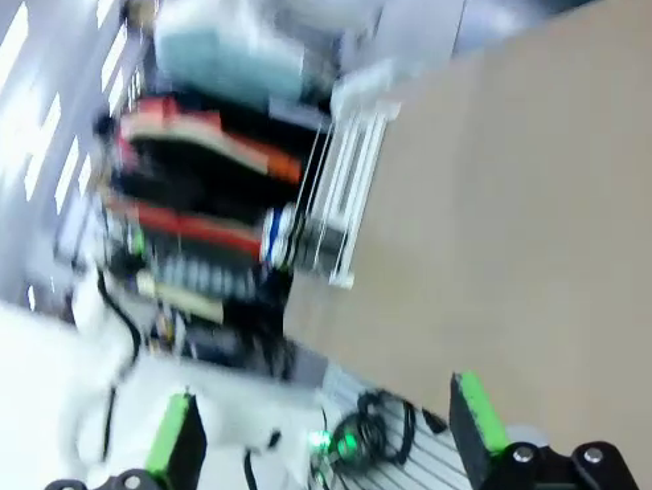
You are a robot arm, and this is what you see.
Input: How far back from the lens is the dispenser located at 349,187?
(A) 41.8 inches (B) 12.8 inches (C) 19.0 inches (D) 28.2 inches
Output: (A)
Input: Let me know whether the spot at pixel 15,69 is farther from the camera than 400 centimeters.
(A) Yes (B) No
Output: (B)
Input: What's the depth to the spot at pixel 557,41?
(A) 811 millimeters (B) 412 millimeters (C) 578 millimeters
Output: (C)
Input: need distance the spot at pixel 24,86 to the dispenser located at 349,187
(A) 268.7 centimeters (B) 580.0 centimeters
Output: (A)
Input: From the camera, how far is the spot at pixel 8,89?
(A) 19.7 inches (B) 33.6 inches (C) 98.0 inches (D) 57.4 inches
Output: (C)
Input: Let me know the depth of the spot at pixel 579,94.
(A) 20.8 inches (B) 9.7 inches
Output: (A)
